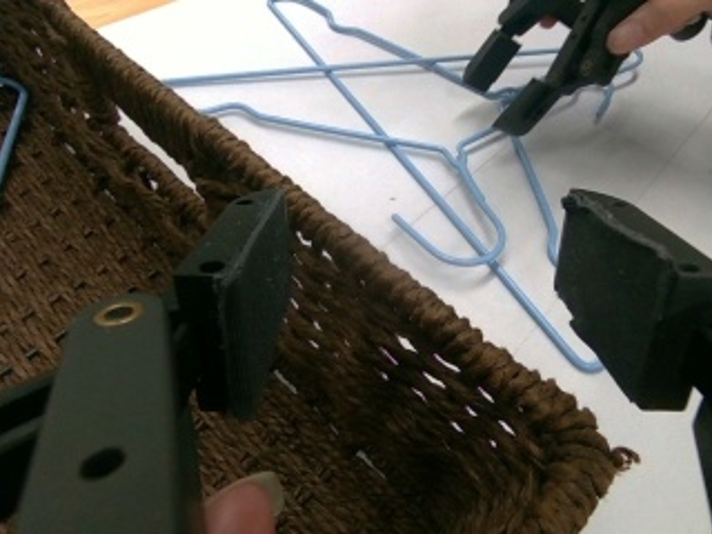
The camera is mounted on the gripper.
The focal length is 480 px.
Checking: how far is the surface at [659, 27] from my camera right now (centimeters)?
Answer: 24.8
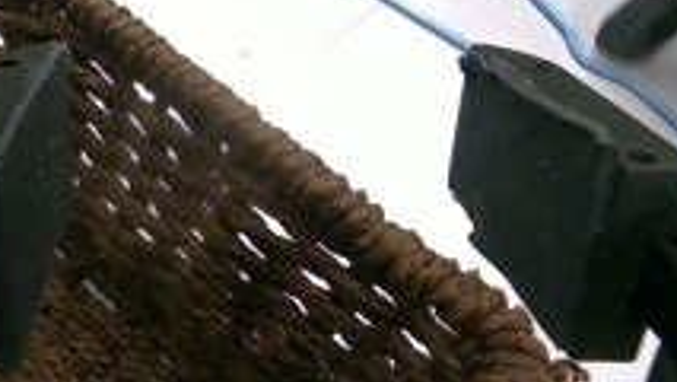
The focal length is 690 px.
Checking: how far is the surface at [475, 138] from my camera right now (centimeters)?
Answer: 11.4
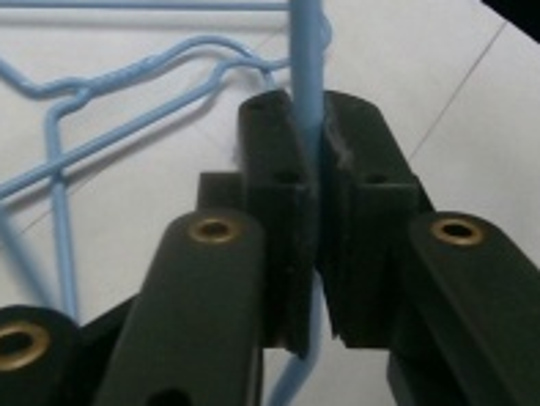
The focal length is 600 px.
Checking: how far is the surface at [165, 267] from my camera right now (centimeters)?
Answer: 7.3
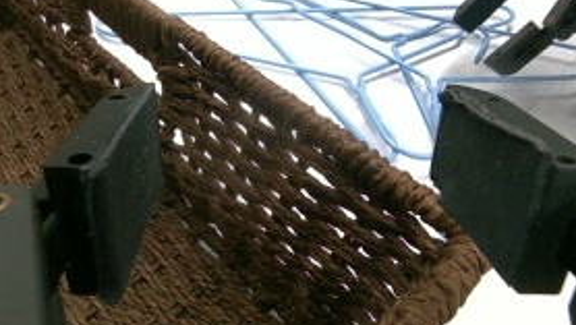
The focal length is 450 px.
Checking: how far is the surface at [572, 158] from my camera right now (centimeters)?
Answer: 7.8
